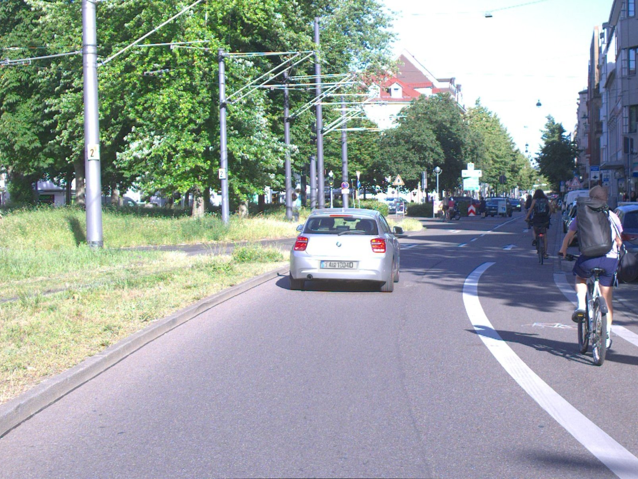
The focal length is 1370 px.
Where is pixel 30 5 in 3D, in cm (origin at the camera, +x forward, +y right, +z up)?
(6635, -1404, 1130)

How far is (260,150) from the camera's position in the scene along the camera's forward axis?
54.9 metres

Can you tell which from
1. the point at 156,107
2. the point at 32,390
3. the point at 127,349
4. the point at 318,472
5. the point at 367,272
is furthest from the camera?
the point at 156,107

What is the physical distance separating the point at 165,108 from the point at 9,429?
47.9 meters

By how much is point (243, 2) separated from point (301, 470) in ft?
157

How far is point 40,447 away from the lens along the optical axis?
847cm

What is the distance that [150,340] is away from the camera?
14555 mm

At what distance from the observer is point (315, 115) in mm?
66560

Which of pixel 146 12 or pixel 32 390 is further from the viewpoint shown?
pixel 146 12

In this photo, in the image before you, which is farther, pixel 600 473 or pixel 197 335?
pixel 197 335

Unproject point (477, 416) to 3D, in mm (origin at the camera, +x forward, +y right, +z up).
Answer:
(10157, 1181, -1303)

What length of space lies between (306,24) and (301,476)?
5802 cm

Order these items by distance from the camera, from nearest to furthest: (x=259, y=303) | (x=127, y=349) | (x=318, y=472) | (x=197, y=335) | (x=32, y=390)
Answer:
(x=318, y=472) < (x=32, y=390) < (x=127, y=349) < (x=197, y=335) < (x=259, y=303)

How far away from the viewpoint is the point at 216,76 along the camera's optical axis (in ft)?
181

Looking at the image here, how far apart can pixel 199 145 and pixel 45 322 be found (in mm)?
39249

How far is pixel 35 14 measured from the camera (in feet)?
211

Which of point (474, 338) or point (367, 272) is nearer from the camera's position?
point (474, 338)

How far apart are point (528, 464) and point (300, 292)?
48.4ft

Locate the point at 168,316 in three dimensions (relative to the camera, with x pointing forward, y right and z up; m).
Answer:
(17.03, -1.88, -0.95)

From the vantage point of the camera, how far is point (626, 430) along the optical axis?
374 inches

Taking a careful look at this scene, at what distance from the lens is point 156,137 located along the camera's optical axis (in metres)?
56.4

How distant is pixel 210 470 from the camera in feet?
26.0

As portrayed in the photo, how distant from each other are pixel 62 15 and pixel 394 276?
45389mm
